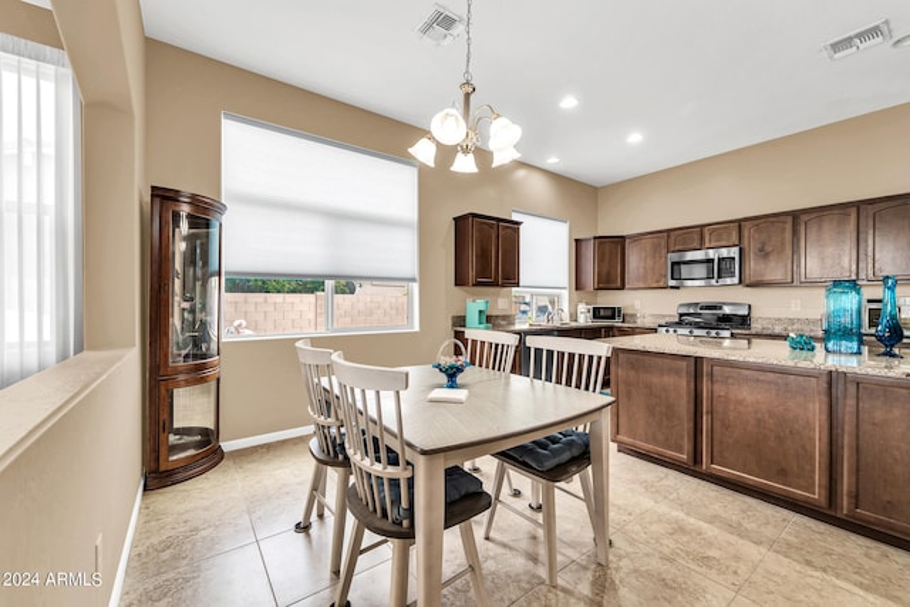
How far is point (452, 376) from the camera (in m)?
1.97
